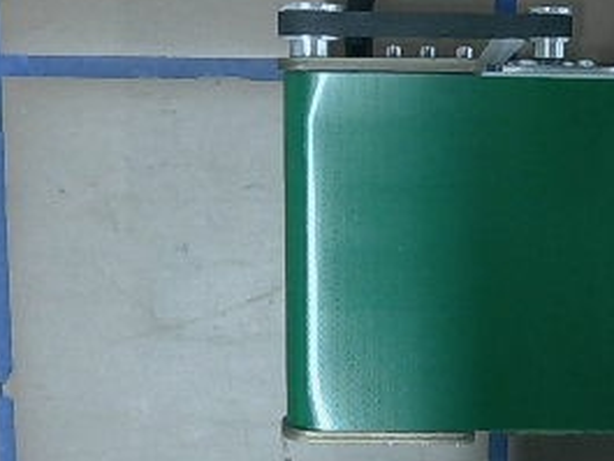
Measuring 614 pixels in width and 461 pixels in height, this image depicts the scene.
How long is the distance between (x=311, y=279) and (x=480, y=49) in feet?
0.42

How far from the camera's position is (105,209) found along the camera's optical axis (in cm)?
52.3

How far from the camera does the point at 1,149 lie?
523mm

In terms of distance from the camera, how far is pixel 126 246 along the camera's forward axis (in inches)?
20.66

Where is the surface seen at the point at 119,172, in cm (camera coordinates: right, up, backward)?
(-8.7, 2.7, -51.9)

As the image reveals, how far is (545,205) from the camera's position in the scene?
1.407 feet

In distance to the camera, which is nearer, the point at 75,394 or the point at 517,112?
the point at 517,112

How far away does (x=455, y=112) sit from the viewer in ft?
1.40

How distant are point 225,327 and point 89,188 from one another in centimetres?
9.2

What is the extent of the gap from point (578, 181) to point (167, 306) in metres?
0.21

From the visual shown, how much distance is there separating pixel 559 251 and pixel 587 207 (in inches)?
0.84

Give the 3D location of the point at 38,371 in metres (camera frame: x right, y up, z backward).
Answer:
(-0.128, -0.068, -0.540)

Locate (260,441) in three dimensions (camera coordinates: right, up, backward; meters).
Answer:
(-0.022, -0.103, -0.534)

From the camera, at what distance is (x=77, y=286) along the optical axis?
0.53 metres

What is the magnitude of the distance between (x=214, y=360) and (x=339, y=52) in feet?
0.55

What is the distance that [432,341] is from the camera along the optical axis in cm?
44.2

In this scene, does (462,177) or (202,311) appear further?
(202,311)

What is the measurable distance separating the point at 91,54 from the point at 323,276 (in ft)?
0.53

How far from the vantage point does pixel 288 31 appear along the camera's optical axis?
429mm

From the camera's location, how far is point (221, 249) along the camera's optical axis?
520mm

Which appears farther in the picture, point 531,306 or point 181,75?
point 181,75
